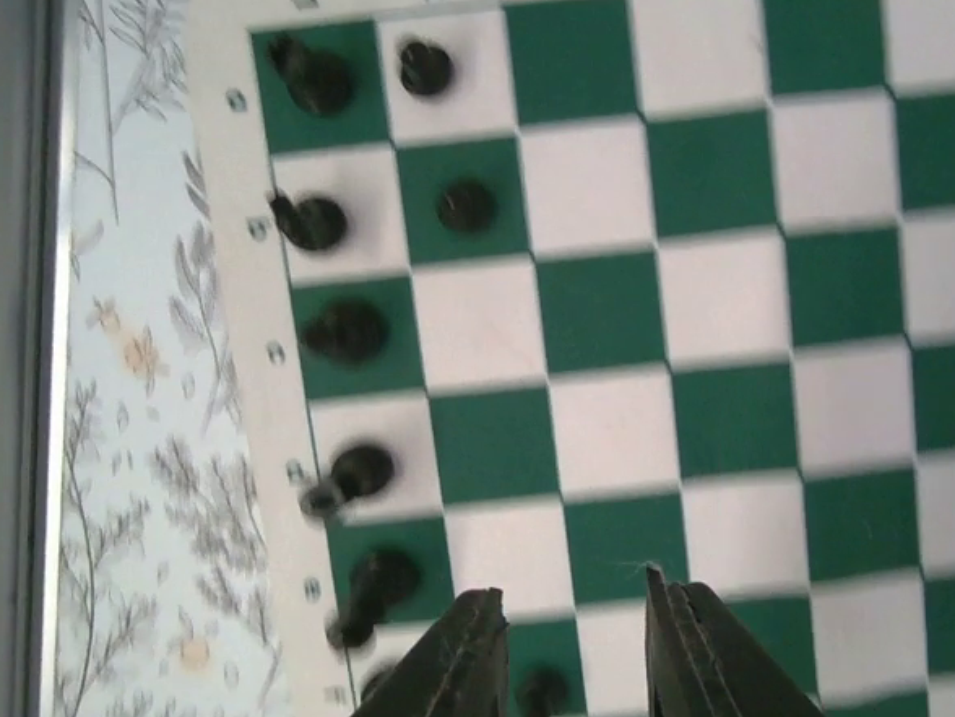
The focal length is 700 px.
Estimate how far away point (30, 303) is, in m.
0.213
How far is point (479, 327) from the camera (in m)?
0.212
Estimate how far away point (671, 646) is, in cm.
7.9
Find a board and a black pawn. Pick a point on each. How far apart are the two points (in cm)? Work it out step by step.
Board: at (715, 373), depth ≈ 21.4 cm
Black pawn: at (314, 70), depth ≈ 18.7 cm
Offset in the image plane ≈ 13.9 cm
Depth offset = 21.4 - 18.7 = 2.7 cm
Total distance = sqrt(offset in the image plane^2 + depth offset^2) = sqrt(13.9^2 + 2.7^2) = 14.2 cm
